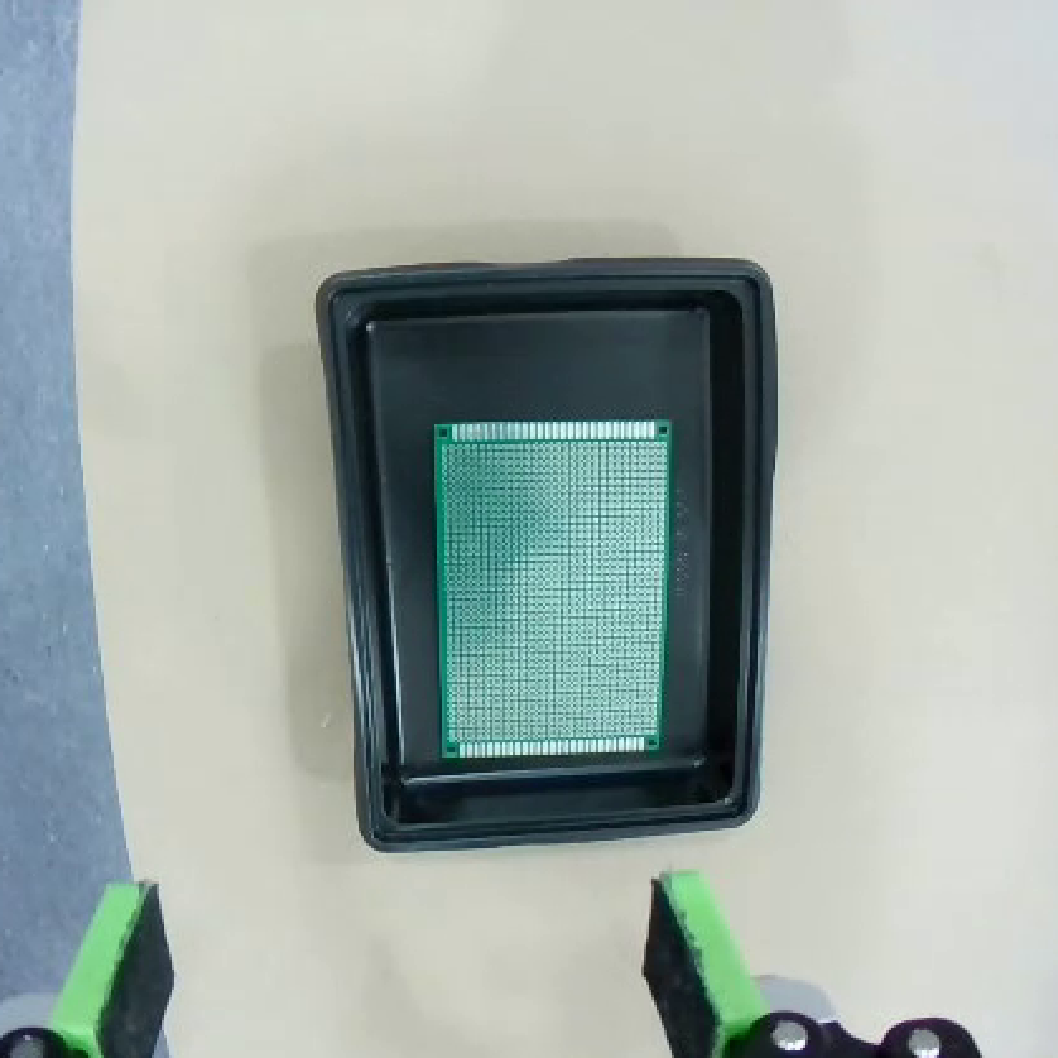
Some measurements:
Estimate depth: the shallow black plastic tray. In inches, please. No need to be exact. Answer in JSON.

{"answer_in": 11}

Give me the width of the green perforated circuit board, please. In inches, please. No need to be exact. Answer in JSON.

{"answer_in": 3}

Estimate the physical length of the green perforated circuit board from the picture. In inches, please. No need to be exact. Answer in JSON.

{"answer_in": 5}

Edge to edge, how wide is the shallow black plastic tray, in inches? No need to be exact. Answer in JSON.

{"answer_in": 5}

